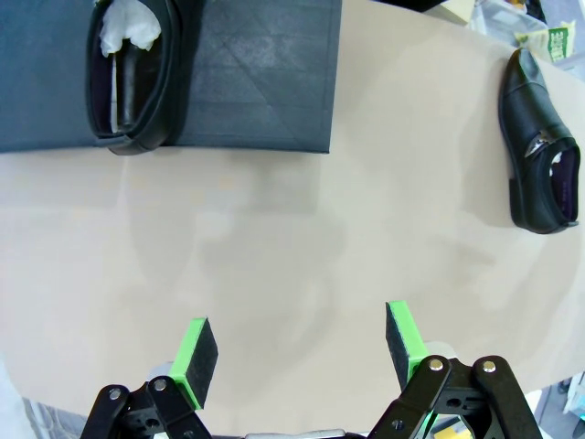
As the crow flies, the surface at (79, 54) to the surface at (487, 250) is 54.8 centimetres.
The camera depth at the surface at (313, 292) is 38.6 centimetres.
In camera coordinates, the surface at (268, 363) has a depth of 38.9 centimetres.
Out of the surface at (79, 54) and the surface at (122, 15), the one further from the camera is the surface at (79, 54).
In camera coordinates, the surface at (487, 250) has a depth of 41.0 centimetres.
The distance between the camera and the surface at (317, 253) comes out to 38.2 centimetres.
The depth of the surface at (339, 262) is 38.6 centimetres.
